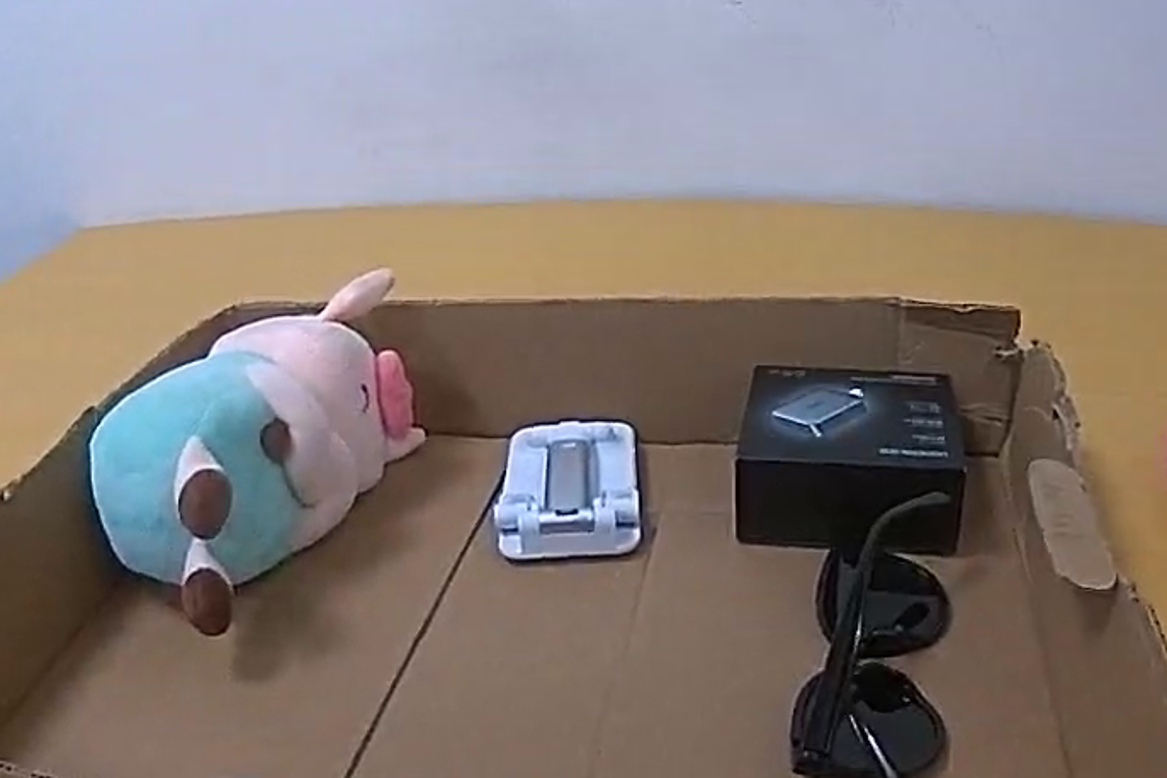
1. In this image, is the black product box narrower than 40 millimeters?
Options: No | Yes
No
